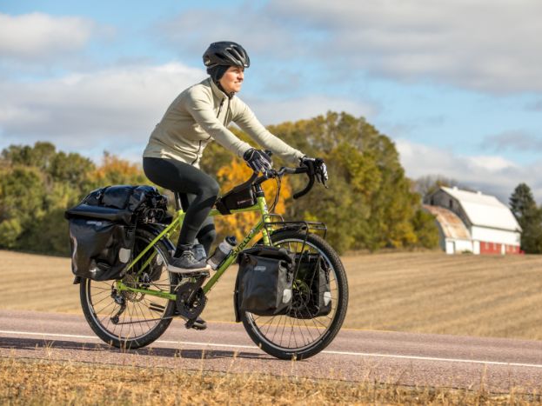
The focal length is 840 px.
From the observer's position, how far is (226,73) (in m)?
6.44

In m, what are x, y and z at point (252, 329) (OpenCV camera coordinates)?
(-0.14, 0.95, 6.33)

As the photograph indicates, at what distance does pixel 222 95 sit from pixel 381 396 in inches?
111

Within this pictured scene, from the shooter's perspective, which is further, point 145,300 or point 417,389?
point 145,300

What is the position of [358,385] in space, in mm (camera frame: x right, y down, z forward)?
(523, 1088, 4989)

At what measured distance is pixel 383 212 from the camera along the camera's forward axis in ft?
214

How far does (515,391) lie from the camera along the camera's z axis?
4.99 metres

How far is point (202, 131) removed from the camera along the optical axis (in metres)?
6.67

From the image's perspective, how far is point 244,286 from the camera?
6.13m

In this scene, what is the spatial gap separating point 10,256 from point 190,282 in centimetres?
5726

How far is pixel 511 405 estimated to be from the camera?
4.60m

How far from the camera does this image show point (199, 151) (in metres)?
6.86

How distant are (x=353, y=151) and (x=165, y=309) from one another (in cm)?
6010

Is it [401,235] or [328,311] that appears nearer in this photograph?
[328,311]

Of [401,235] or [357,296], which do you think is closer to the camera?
[357,296]

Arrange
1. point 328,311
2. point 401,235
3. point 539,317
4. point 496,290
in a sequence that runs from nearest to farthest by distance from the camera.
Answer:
point 328,311, point 539,317, point 496,290, point 401,235

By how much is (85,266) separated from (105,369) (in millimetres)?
1612

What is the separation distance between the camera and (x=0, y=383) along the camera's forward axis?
499 cm

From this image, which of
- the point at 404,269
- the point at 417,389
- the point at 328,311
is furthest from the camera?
the point at 404,269

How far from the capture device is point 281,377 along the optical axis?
17.0ft

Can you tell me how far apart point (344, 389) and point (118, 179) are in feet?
226

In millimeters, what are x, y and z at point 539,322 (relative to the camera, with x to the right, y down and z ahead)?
(8898, 3945, 27635)

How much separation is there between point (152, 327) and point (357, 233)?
180ft
